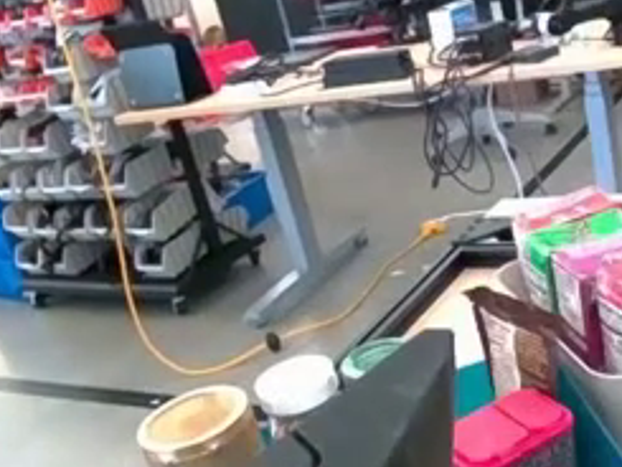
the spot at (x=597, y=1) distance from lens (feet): 6.8
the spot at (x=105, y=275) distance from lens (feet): 11.3
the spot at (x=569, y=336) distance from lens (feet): 1.6
